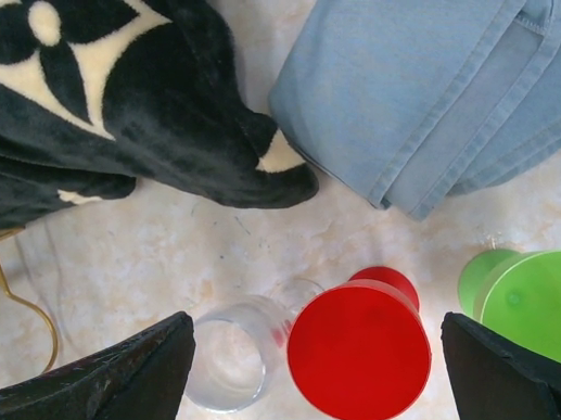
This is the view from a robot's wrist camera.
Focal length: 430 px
Do your fingertips sit right of the black cloth at (x=107, y=92)? Yes or no?
Answer:
yes
Given the black cloth at (x=107, y=92), is the blue cloth at (x=423, y=102) left or right of it in the image?
Answer:
right
Would advancing the gripper 290 millimeters along its pointing direction carry the fingertips beyond the point level with the black cloth at (x=107, y=92)? Yes or no?
Answer:
yes
